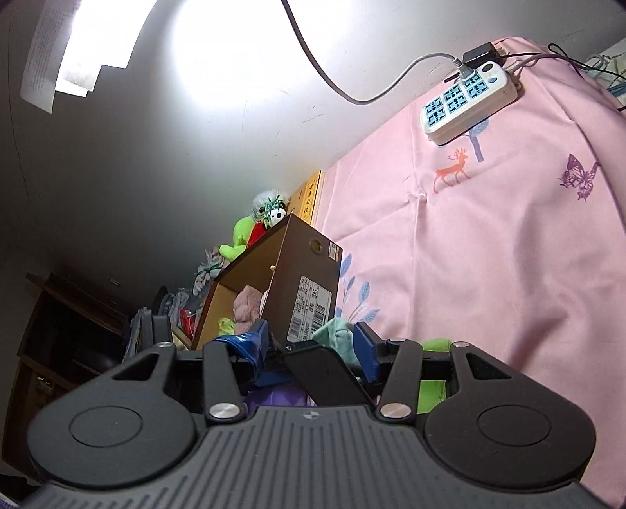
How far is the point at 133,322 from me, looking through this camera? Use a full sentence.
The distance from the camera to the point at 133,322 comes out to 137.1 cm.
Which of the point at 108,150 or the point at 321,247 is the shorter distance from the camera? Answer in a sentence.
Weighing the point at 108,150 against the point at 321,247 for camera distance, the nearer is the point at 321,247.
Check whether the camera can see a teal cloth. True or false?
True
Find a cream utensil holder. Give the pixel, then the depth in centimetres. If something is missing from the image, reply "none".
none
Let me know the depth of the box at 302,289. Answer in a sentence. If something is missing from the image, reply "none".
The z-distance from the camera to the box at 302,289 is 40.9 cm.
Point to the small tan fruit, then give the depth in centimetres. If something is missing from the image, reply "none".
none
